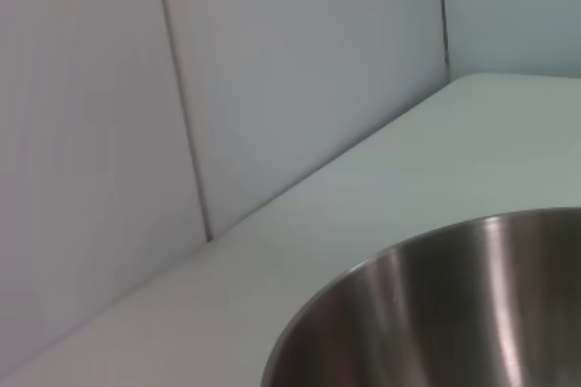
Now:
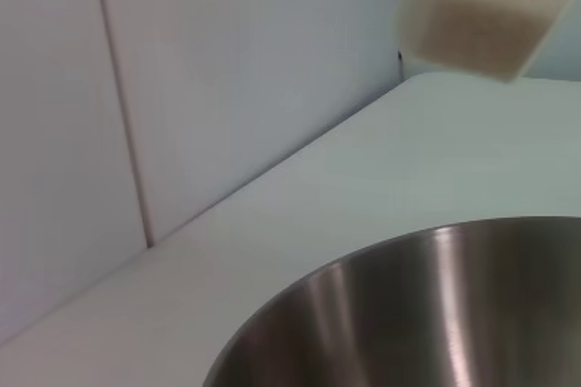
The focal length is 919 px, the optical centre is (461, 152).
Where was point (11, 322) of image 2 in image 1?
[83, 309]
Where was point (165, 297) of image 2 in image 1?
[226, 286]
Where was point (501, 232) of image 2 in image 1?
[548, 221]
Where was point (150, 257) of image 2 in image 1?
[210, 250]
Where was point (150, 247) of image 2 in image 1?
[210, 240]
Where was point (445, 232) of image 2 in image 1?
[494, 221]
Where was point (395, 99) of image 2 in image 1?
[442, 98]
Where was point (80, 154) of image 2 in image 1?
[146, 150]
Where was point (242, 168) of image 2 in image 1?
[296, 165]
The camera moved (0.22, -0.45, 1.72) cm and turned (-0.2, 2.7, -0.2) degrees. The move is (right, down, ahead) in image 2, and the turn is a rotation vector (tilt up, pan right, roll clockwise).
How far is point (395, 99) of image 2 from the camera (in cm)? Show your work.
In image 1: (442, 98)
Lens distortion: small
Corrected for the turn = (442, 98) rotated by (0.2, -2.7, 0.2) degrees = (399, 95)
Disparity in x = 399 - 395 = 4 px, too small to triangulate
Depth by eye ~ 86.8 cm
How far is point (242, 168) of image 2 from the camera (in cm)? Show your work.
In image 1: (296, 165)
Lens distortion: small
Corrected for the turn = (296, 165) rotated by (0.2, -2.7, 0.2) degrees = (251, 161)
Disparity in x = 251 - 242 = 9 px, too small to triangulate
Depth by eye ~ 68.9 cm
